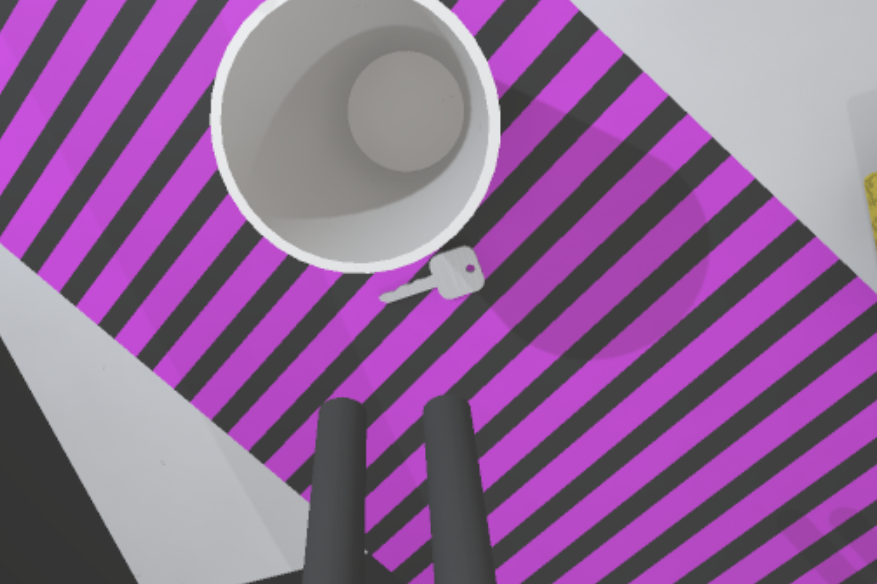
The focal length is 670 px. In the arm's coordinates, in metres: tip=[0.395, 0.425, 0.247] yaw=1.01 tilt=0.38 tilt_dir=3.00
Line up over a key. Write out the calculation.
Key: pixel (445, 276)
Going straight down, the gripper lands at: (456, 212)
Gap right in the picture ≈ -0.005 m
Gap up in the picture ≈ -0.028 m
Picture right, in the arm's axes = (cos(yaw), sin(yaw)) = (cos(1.01), sin(1.01)) = (0.532, 0.847)
Picture up, in the arm's axes = (-sin(yaw), cos(yaw)) = (-0.847, 0.532)
Move = gap right × picture right + gap up × picture up = -0.005 × (0.532, 0.847) + (-0.028) × (-0.847, 0.532) = (0.021, -0.019) m
Goal = tip + move = (0.395, 0.425) + (0.021, -0.019) = (0.416, 0.406) m
Length of the move = √(0.021² + (-0.019)²) = 0.028 m
Lined up before the move (within 0.02 m)? 0.028 ≥ 0.02, so no
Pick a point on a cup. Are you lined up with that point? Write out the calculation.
Cup: pixel (354, 122)
Going straight down, the gripper lands at: (456, 212)
Gap right in the picture ≈ -0.042 m
Gap up in the picture ≈ 0.039 m
Picture right, in the arm's axes = (cos(yaw), sin(yaw)) = (cos(1.01), sin(1.01)) = (0.532, 0.847)
Picture up, in the arm's axes = (-sin(yaw), cos(yaw)) = (-0.847, 0.532)
Move = gap right × picture right + gap up × picture up = -0.042 × (0.532, 0.847) + 0.039 × (-0.847, 0.532) = (-0.055, -0.015) m
Goal = tip + move = (0.395, 0.425) + (-0.055, -0.015) = (0.340, 0.410) m
Length of the move = √((-0.055)² + (-0.015)²) = 0.057 m
Lined up (within 0.02 m)? 0.057 ≥ 0.02, so no
